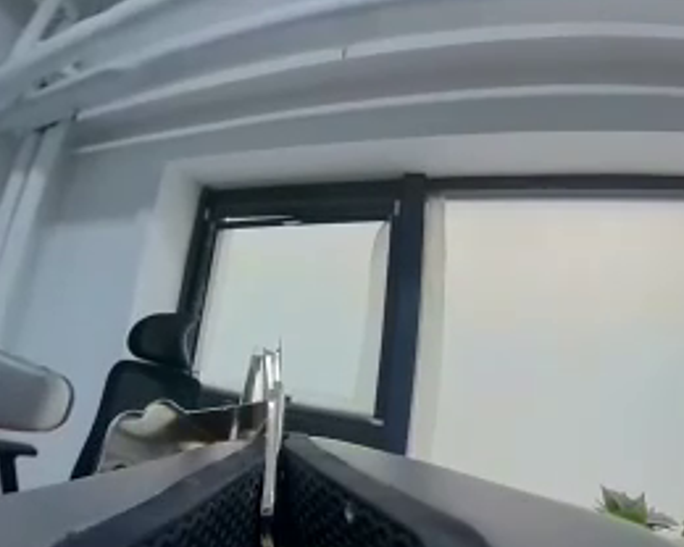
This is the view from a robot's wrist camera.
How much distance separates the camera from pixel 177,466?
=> 8.8cm
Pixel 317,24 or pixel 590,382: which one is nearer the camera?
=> Pixel 317,24
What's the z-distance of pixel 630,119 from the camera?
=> 99.7cm
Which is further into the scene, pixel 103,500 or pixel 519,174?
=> Pixel 519,174
